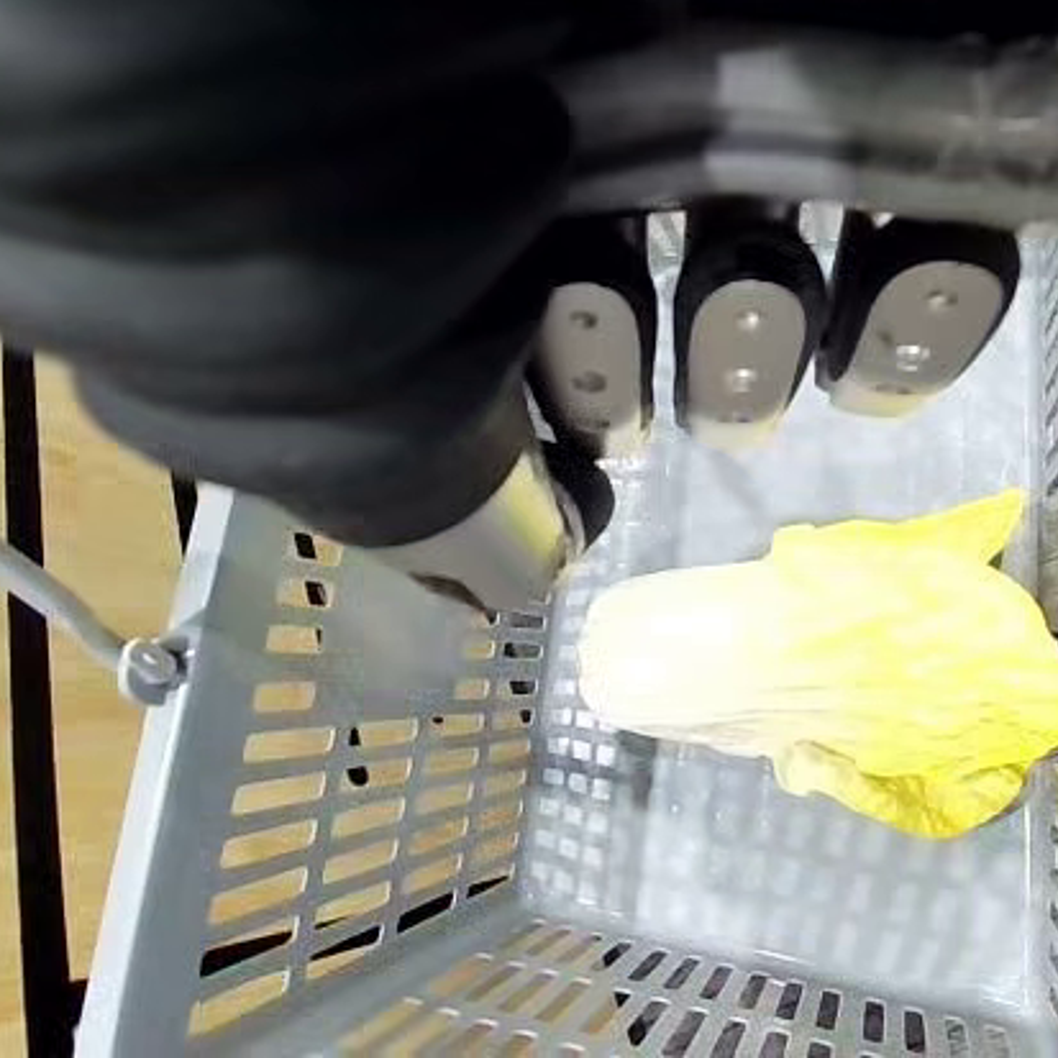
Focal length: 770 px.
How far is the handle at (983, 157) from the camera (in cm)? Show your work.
True size ≈ 1.5 cm
Edges: (977, 44), (987, 221)
Apparent size = sqrt((987 - 977)^2 + (221 - 44)^2) = 177 px
Depth = focal length * true size / apparent size = 770 * 1.5 / 177 = 6.5 cm
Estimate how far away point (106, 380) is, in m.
0.060
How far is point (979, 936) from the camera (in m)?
0.268
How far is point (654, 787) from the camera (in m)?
0.323
